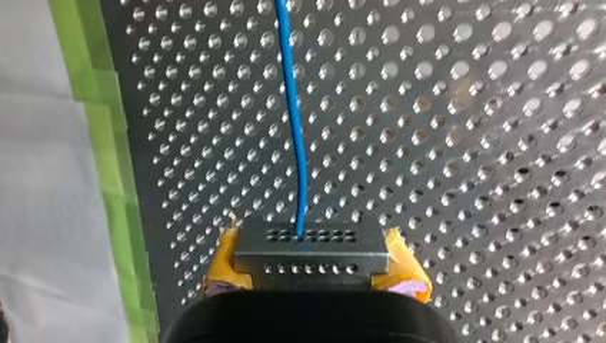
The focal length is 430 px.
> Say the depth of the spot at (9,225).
The spot at (9,225) sits about 50.0 cm away.
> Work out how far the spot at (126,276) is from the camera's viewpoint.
Roughly 42.9 cm.
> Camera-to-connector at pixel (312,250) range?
About 11.4 cm from the camera.
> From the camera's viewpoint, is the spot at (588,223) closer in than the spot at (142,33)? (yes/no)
yes
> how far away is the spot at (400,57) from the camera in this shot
I'd estimate 25.7 cm.
